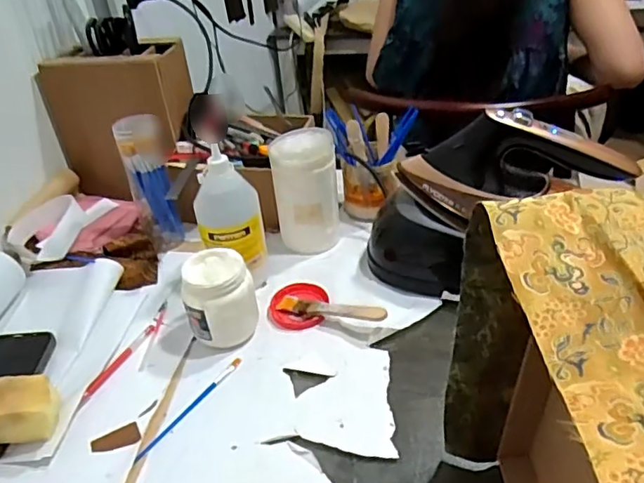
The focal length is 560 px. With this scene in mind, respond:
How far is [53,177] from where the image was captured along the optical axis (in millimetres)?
819

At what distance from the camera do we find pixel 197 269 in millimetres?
614

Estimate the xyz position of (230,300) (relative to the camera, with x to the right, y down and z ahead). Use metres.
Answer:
(-0.096, 0.061, 0.589)

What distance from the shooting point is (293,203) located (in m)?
0.727

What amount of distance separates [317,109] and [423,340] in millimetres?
1254

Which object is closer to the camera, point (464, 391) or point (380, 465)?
point (464, 391)

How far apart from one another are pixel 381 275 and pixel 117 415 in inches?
13.43

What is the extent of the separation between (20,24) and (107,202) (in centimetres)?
27.0

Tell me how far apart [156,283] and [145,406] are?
0.643 ft

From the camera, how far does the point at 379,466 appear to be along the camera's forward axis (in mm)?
500

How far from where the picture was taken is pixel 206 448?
1.729ft

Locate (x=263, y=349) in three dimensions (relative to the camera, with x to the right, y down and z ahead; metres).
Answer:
(-0.065, 0.120, 0.624)

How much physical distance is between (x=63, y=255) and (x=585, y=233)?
666mm

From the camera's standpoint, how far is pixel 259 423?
1.792 feet

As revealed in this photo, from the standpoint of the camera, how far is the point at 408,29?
121.1 cm

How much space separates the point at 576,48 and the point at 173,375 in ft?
3.394

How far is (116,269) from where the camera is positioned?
0.726 meters

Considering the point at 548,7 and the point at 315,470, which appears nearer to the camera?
the point at 315,470

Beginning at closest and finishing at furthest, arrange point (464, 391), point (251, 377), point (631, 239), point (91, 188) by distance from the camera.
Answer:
point (631, 239), point (464, 391), point (251, 377), point (91, 188)

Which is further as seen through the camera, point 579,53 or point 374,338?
point 579,53

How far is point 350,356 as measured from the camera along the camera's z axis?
60.5 cm

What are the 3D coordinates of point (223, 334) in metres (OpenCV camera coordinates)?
(-0.106, 0.100, 0.607)

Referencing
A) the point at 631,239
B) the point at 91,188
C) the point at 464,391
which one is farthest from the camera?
the point at 91,188
